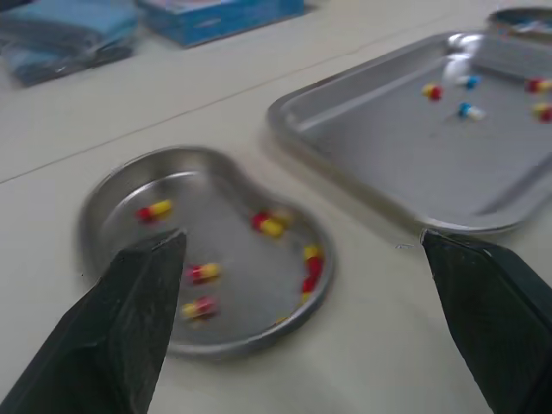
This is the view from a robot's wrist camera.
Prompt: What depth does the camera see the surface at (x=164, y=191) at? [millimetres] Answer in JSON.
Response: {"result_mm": 224}

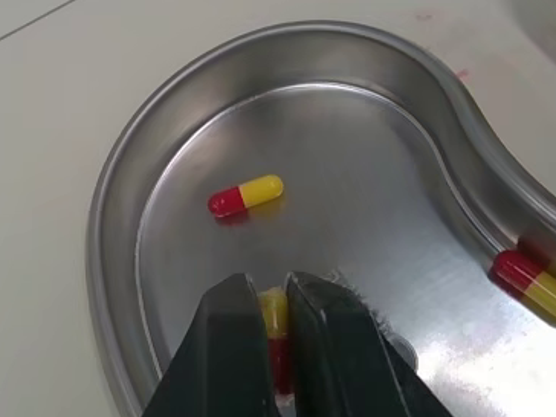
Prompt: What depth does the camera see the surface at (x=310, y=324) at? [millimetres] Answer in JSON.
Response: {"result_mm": 80}

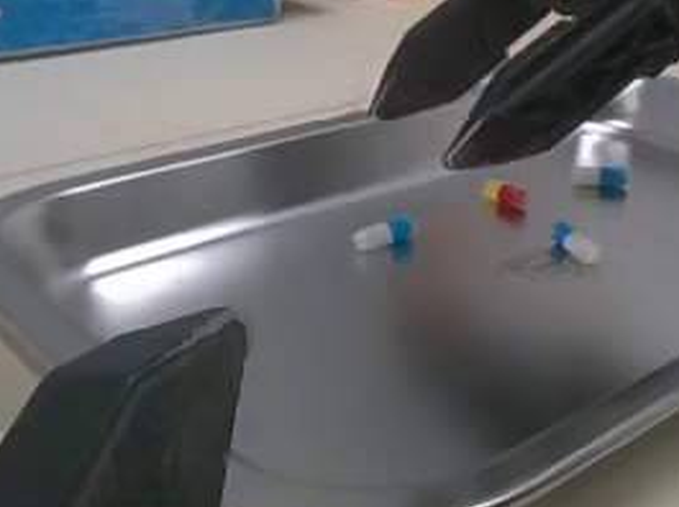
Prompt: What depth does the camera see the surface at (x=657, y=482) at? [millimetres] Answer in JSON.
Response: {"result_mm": 209}

